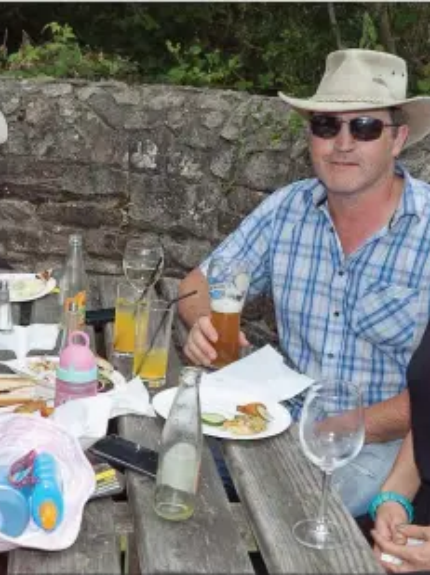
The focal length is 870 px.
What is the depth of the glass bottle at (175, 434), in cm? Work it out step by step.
Endpoints: (189, 366), (174, 521)
Actual size ≈ 33.3 cm
Apparent size = √((189 − 174)² + (521 − 366)²) = 156 px
Distance from the camera = focal length × actual size ÷ apparent size = 870 × 33.3 ÷ 156 = 185.7 cm
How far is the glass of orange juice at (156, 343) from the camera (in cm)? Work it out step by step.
Endpoints: (158, 298), (147, 385)
Actual size ≈ 25.3 cm
Apparent size = √((158 − 147)² + (385 − 298)²) = 88 px
Distance from the camera = focal length × actual size ÷ apparent size = 870 × 25.3 ÷ 88 = 250.1 cm
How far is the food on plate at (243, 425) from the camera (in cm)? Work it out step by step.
Endpoints: (223, 424), (268, 424)
Actual size ≈ 11.3 cm
Apparent size = 268 − 223 = 45 px
Distance from the camera = focal length × actual size ÷ apparent size = 870 × 11.3 ÷ 45 = 218.5 cm
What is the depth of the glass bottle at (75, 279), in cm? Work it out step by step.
Endpoints: (74, 233), (74, 323)
Actual size ≈ 31.8 cm
Apparent size = 323 − 233 = 90 px
Distance from the camera = focal length × actual size ÷ apparent size = 870 × 31.8 ÷ 90 = 307.4 cm
